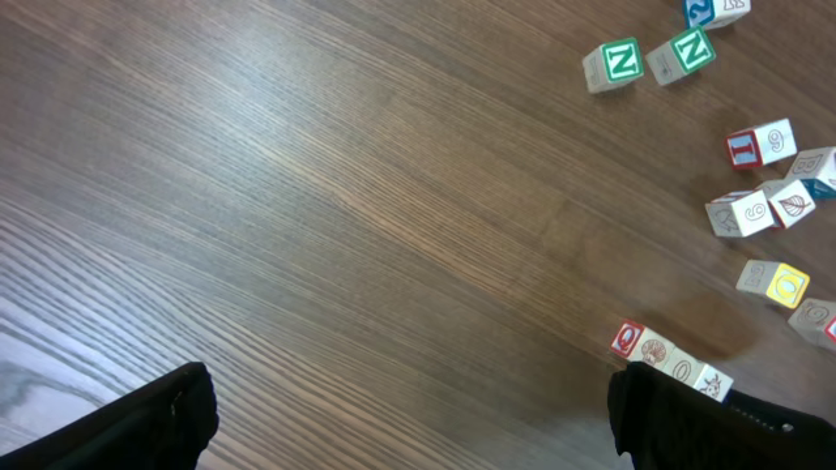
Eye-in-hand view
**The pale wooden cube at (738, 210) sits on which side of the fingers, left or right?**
Right.

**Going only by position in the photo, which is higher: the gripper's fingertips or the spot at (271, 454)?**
The gripper's fingertips.

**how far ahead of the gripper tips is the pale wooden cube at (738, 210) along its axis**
23.8 cm.

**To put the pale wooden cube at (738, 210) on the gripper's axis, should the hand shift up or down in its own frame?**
Down.

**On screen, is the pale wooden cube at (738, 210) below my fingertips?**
No.

